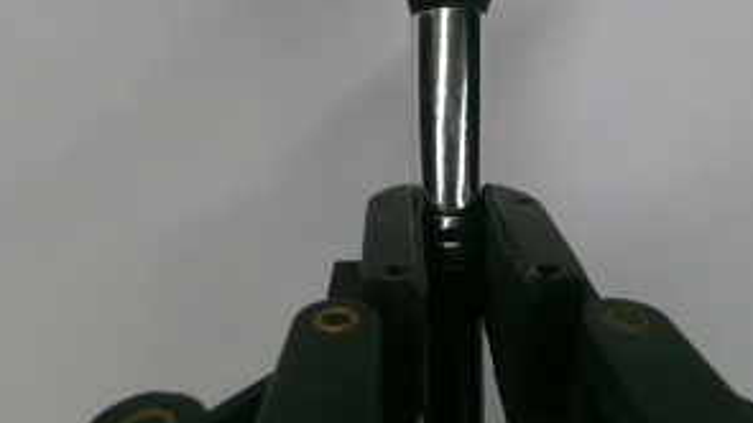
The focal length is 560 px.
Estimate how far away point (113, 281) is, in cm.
14.7
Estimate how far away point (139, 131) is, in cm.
15.3
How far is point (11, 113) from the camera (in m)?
0.155
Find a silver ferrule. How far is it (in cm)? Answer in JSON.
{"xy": [447, 29], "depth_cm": 8.7}
